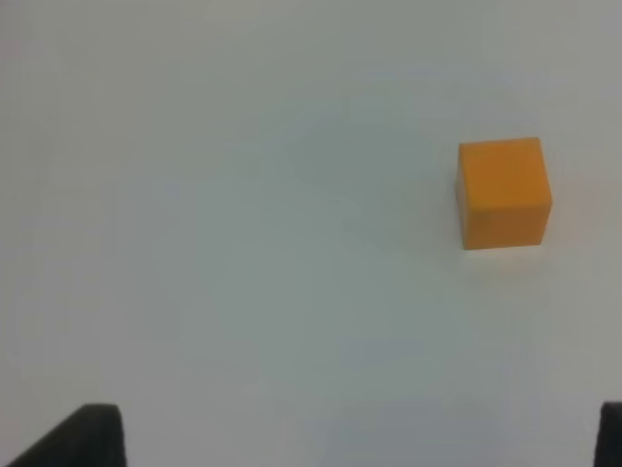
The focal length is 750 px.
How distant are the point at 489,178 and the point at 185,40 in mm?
234

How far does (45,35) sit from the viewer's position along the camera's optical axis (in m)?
0.511

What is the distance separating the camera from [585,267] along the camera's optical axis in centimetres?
38.0

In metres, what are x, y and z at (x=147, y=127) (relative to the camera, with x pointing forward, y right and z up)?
(0.461, -0.098, 0.064)

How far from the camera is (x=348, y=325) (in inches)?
14.94

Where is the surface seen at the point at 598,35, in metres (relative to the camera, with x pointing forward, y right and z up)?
(0.456, 0.174, 0.120)

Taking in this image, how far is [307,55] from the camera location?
18.73 inches

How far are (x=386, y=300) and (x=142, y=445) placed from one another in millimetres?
136

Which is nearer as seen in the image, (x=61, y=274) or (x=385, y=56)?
(x=61, y=274)

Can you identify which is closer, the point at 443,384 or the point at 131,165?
the point at 443,384

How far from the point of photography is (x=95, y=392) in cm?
37.7

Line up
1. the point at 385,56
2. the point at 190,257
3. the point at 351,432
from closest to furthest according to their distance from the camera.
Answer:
the point at 351,432
the point at 190,257
the point at 385,56

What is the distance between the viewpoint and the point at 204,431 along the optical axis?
361 millimetres

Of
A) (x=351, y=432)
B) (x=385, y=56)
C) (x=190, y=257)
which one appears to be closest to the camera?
(x=351, y=432)

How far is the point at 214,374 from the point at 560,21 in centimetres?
29.8

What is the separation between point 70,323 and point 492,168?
0.229 metres

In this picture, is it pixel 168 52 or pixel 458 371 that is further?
pixel 168 52

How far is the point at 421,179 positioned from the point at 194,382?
163 mm

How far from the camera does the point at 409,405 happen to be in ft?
1.165

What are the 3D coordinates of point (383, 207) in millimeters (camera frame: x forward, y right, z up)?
(413, 40, 14)

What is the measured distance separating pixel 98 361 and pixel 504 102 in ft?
0.872

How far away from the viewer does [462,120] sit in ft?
1.432

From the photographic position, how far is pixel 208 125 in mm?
457
